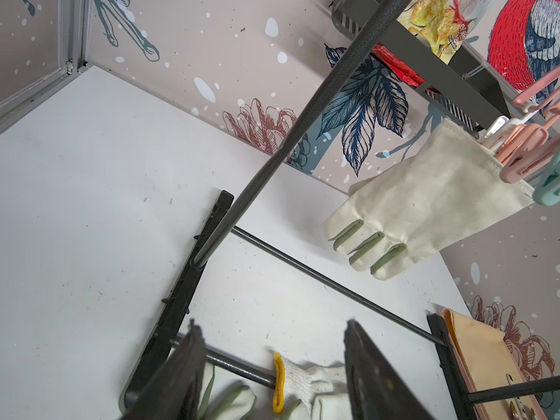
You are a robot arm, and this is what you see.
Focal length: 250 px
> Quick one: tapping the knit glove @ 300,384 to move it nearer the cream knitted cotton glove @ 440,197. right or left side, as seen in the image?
left
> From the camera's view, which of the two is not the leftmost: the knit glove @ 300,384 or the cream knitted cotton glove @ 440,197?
the cream knitted cotton glove
